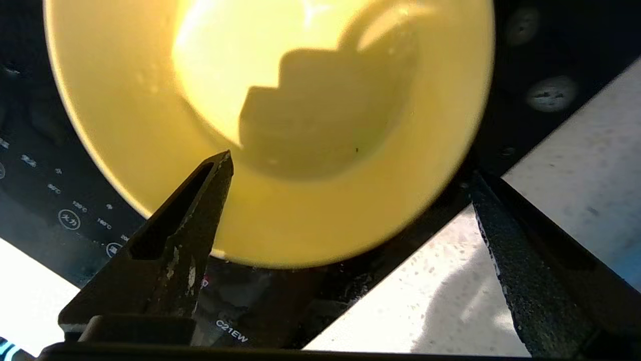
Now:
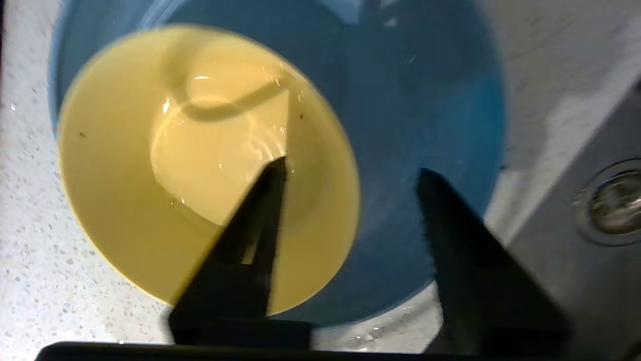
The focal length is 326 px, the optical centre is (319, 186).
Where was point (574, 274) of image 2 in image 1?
out of view
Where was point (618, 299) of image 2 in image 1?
out of view
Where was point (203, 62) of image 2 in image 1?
out of view
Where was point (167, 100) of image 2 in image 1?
out of view
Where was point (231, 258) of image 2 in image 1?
on the gripper
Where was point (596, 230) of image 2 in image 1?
out of view
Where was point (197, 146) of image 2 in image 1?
out of view
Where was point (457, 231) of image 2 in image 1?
on the gripper
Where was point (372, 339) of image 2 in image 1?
out of view
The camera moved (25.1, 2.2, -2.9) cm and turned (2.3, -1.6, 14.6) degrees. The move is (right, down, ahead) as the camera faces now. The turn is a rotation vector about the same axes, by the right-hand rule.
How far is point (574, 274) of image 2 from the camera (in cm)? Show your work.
Same point in image 1: out of view, so can't triangulate
Depth ≈ 42.2 cm
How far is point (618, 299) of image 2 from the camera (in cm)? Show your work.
Same point in image 1: out of view, so can't triangulate
Depth ≈ 43.2 cm
